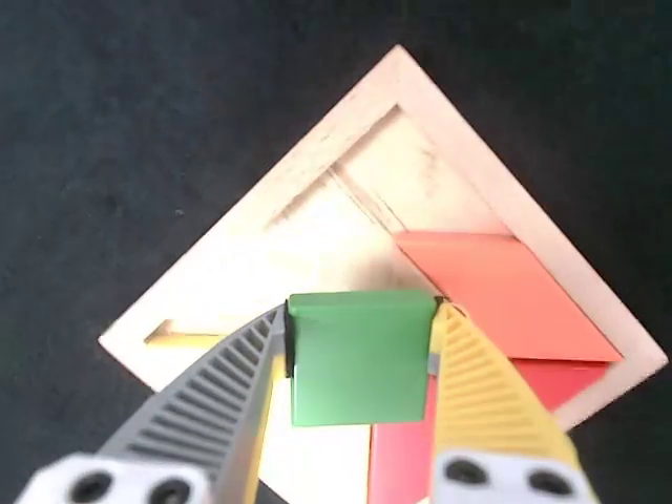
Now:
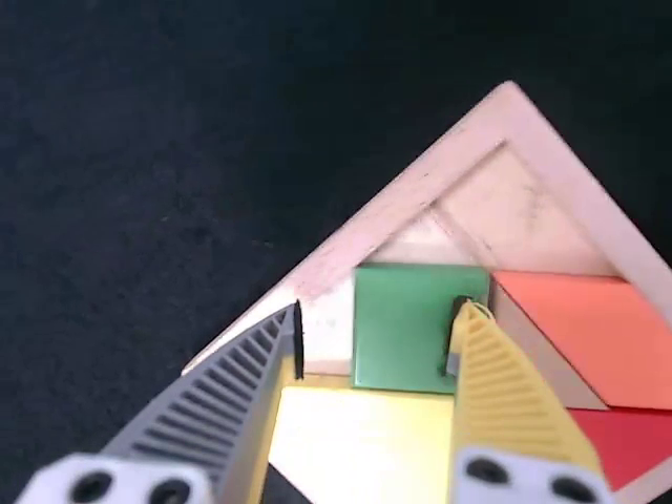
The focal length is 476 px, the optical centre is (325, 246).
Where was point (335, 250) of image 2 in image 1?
[240, 215]
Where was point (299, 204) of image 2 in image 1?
[206, 169]
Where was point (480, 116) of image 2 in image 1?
[373, 80]
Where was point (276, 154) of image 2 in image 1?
[180, 119]
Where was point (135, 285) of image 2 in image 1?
[50, 252]
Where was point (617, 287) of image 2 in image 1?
[511, 245]
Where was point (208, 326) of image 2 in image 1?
[125, 291]
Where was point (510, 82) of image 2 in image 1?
[399, 47]
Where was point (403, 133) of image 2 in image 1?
[304, 98]
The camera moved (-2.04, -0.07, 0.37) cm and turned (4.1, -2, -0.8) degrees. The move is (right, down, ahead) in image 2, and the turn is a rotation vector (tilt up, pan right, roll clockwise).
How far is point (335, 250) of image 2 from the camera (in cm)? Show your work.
Same point in image 1: (240, 215)
Lens distortion: small
Corrected for the turn = (240, 215) rotated by (-4.1, 2, 0.8) degrees = (257, 248)
Parallax in x = 257 - 335 = -78 px
Pixels from centre = 257 - 325 = -68 px
Depth = (focal length * move right - pixels from centre * move ahead) / parallax = (476 * (-2.04) - (-68) * 0.37) / (-78) = (-971.04 - (-25.16)) / (-78) = -945.88 / (-78) = 12.1 cm
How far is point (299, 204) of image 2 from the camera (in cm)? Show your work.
Same point in image 1: (206, 169)
Lens distortion: small
Corrected for the turn = (206, 169) rotated by (-4.1, 2, 0.8) degrees = (225, 203)
Parallax in x = 225 - 299 = -74 px
Pixels from centre = 225 - 325 = -100 px
Depth = (focal length * move right - pixels from centre * move ahead) / parallax = (476 * (-2.04) - (-100) * 0.37) / (-74) = (-971.04 - (-37)) / (-74) = -934.04 / (-74) = 12.6 cm
